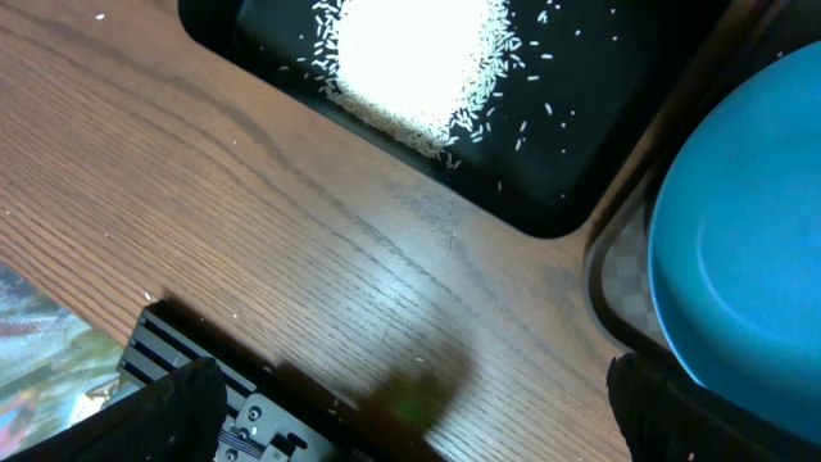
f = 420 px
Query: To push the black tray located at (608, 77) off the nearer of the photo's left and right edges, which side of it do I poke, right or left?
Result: Left
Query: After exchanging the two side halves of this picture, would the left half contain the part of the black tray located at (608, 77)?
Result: Yes
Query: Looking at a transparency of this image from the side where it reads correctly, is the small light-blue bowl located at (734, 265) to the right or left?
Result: Right
